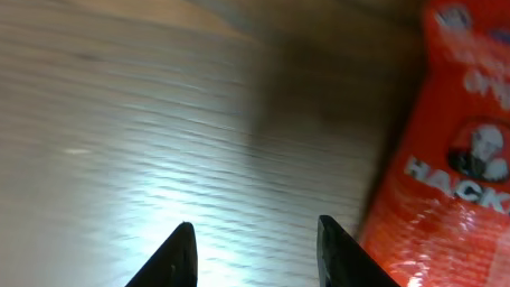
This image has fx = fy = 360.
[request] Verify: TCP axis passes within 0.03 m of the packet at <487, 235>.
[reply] no
